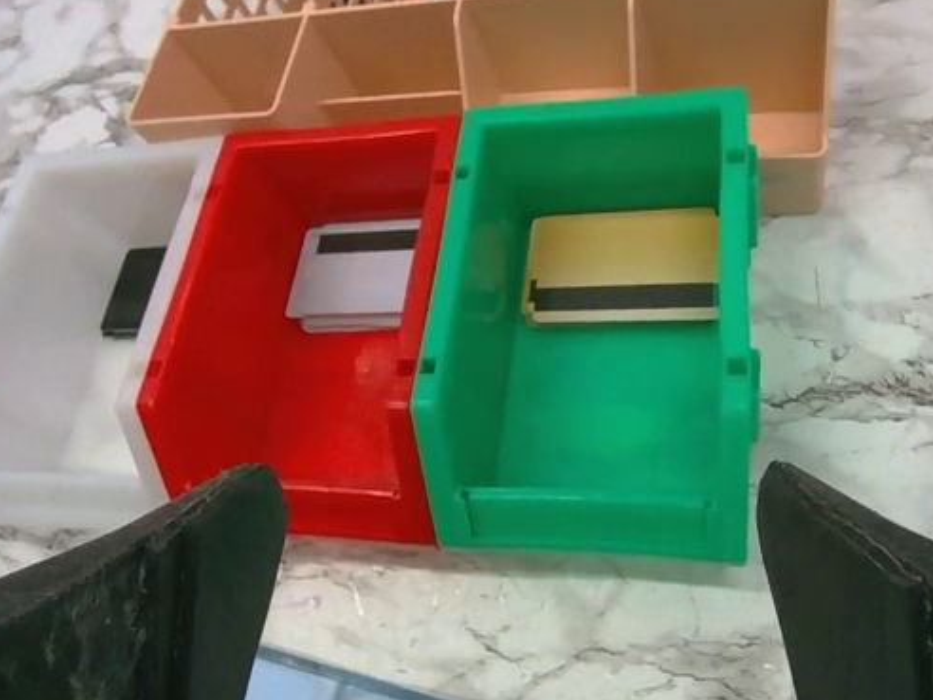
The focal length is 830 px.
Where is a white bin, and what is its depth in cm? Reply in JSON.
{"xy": [29, 414], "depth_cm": 40.7}
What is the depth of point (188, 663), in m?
0.110
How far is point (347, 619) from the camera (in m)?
0.356
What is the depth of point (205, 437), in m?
0.357
